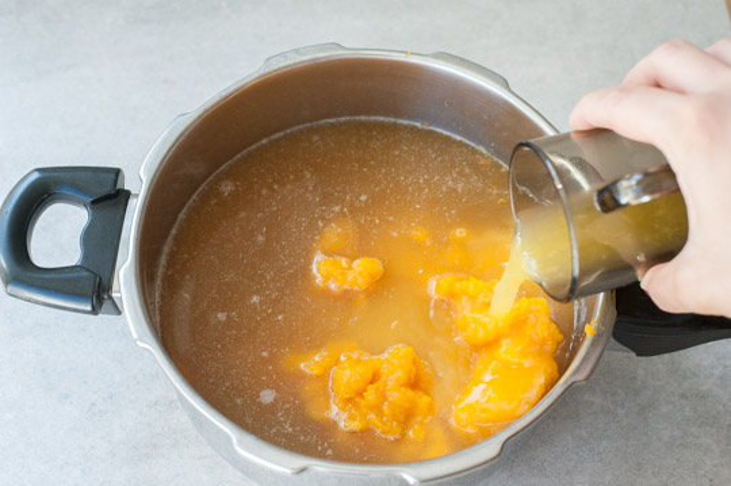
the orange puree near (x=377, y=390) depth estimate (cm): 51.6
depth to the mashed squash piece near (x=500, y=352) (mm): 526
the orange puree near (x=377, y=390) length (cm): 6.6
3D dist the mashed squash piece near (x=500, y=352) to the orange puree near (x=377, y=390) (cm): 6.3
